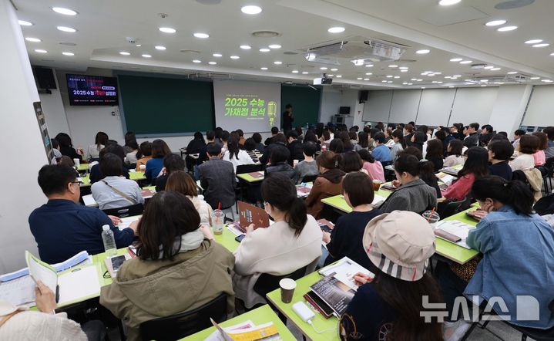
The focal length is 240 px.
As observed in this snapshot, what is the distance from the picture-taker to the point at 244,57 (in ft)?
18.5

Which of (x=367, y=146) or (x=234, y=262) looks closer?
(x=234, y=262)

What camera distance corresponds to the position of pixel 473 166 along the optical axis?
2.98m

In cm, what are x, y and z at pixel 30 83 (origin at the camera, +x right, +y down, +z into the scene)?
(-266, -93, 258)

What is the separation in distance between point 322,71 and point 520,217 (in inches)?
287

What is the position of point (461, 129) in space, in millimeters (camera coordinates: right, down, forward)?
(6115, -1343, 7934)

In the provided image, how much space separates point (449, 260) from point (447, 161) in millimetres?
3808

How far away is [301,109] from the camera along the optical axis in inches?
517

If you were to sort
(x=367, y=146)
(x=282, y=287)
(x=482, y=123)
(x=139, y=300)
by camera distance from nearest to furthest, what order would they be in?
(x=139, y=300)
(x=282, y=287)
(x=367, y=146)
(x=482, y=123)

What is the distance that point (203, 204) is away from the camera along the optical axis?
236cm

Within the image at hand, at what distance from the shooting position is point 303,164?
157 inches

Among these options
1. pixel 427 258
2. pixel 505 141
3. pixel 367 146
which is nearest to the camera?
pixel 427 258

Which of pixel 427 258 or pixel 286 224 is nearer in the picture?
pixel 427 258

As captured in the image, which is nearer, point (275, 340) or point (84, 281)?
point (275, 340)

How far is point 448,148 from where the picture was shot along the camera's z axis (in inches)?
204

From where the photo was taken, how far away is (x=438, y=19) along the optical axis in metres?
3.03

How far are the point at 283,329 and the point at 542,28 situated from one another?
4.78 meters

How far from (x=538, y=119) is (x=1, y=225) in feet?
48.1

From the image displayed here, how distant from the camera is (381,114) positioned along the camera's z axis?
14453 millimetres

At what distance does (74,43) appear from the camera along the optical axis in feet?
13.5

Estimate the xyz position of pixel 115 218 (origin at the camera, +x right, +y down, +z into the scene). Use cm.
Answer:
(-157, 47, 233)

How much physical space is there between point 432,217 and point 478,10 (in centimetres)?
237

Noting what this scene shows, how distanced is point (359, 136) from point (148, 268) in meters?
5.57
